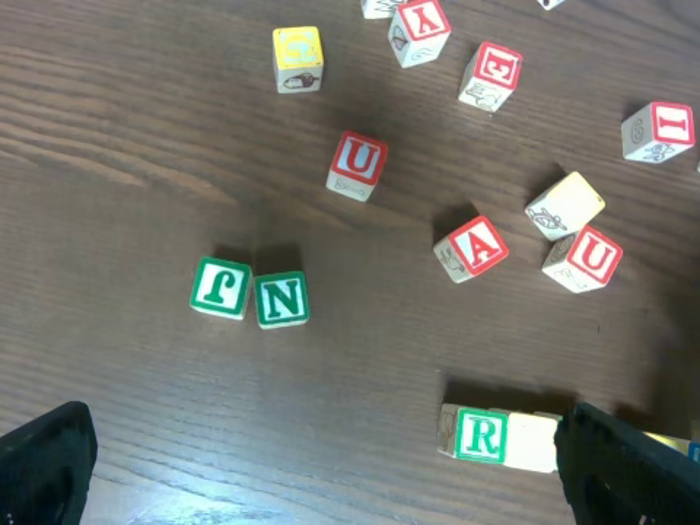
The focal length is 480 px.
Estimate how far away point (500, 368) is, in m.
0.308
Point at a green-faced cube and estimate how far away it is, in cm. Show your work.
Position in the image: (222, 279)
Endpoints: (216, 313), (227, 261)
Span in the image = sqrt((227 - 216)^2 + (313 - 261)^2) = 53 px
Real span ≈ 3.1 cm
Distance from the camera = focal length * real span / span in the image = 480 * 3.1 / 53 = 28.1 cm
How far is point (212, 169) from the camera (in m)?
0.317
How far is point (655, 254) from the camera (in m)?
0.334
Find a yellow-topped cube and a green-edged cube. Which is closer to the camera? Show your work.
Yellow-topped cube: at (296, 51), depth ≈ 30.6 cm
Green-edged cube: at (471, 428), depth ≈ 26.9 cm
Comparison: 26.9 < 30.6
Closer to the camera: green-edged cube
